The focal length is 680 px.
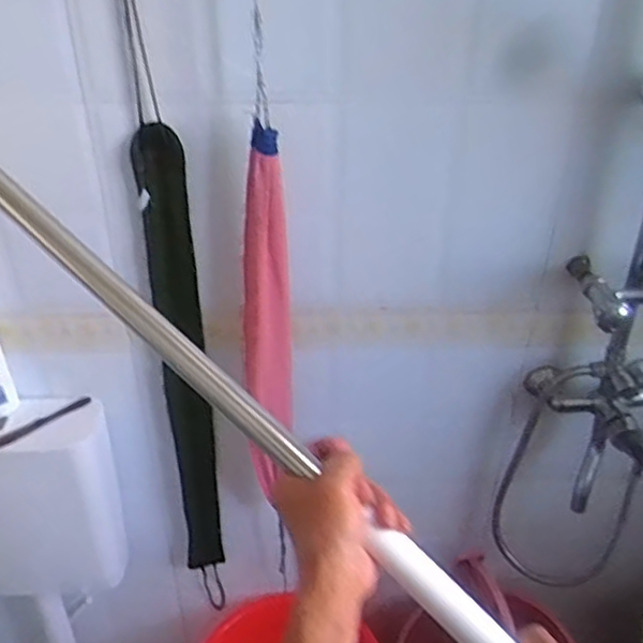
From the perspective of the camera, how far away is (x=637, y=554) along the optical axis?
1323mm

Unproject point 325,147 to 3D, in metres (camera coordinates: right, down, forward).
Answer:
(0.005, -0.215, 0.835)

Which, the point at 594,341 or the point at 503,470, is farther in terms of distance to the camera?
the point at 503,470

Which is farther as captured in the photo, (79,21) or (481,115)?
(481,115)

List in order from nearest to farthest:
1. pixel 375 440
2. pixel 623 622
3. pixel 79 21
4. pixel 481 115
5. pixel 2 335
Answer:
pixel 79 21
pixel 481 115
pixel 2 335
pixel 375 440
pixel 623 622

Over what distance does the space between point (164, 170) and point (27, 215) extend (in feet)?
1.069

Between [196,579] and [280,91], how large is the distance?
0.943 metres

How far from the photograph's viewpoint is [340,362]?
39.51 inches

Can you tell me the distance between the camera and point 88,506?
1.082 meters

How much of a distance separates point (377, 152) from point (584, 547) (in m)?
0.783

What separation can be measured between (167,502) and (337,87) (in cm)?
78.1

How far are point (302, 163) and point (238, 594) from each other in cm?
89.6

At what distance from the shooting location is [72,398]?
3.384ft

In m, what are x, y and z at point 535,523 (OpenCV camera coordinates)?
(0.373, 0.352, 1.179)

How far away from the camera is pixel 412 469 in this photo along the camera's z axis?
1.145 metres

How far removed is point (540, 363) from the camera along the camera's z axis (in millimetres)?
1032

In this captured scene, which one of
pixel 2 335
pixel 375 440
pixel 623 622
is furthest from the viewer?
pixel 623 622

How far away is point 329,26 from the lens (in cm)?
75.0

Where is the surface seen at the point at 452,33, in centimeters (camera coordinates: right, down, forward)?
(15.3, -33.5, 78.8)

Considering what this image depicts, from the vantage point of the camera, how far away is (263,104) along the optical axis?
767mm

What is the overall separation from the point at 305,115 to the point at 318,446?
1.425ft

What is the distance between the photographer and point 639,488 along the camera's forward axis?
129.6 centimetres

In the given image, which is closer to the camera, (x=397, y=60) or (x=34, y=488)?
(x=397, y=60)
